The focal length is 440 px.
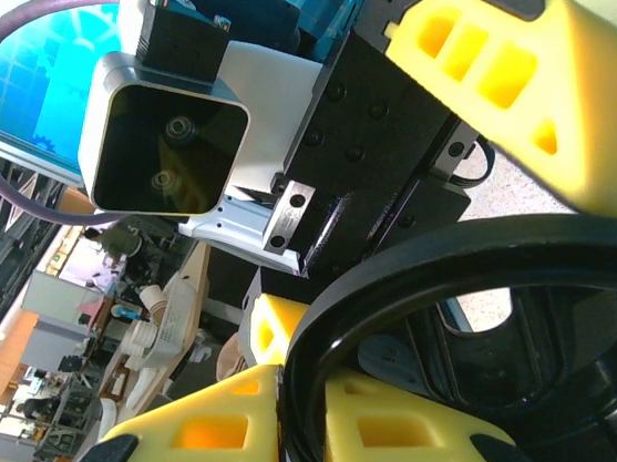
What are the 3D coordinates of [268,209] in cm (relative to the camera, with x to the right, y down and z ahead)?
(-1.6, -0.8, 17.5)

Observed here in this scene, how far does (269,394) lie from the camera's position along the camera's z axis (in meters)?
0.076

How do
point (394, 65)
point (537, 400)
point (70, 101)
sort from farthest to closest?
1. point (70, 101)
2. point (394, 65)
3. point (537, 400)

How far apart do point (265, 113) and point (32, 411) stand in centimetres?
469.3

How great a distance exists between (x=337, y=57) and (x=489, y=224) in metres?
0.082

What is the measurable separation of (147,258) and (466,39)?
3909 mm

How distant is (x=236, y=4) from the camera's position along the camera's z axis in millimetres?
185

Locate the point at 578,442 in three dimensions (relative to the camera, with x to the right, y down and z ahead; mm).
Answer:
(61, 48, 99)

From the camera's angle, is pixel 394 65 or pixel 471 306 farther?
pixel 471 306

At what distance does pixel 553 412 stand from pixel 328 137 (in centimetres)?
9.7

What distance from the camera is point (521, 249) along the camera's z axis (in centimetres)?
6.1

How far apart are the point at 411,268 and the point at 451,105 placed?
4.4 centimetres

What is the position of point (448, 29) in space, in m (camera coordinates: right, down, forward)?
(0.031, -0.045, 0.097)

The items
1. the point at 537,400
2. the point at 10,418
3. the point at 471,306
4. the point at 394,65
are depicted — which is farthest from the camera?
the point at 10,418

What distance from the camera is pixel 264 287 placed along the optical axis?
0.504 feet

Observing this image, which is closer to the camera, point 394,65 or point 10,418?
point 394,65

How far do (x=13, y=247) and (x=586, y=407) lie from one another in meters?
4.572

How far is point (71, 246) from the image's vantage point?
382.9cm

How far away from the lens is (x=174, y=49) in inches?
4.61

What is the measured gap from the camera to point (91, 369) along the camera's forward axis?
141.56 inches

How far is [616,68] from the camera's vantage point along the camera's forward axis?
0.242ft

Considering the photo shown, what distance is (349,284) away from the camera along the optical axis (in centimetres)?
7.2

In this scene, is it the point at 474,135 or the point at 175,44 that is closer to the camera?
the point at 175,44
